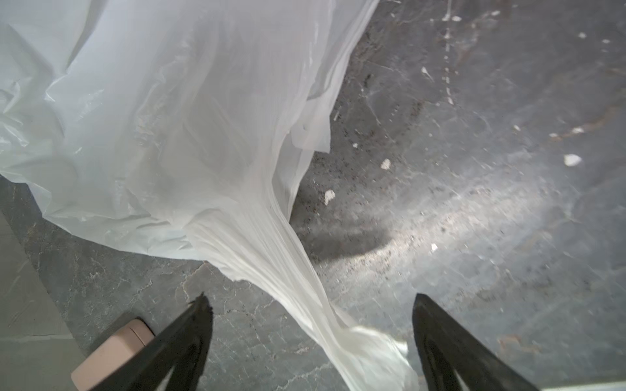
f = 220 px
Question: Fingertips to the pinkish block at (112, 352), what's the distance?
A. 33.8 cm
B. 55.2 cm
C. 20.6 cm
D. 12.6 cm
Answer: A

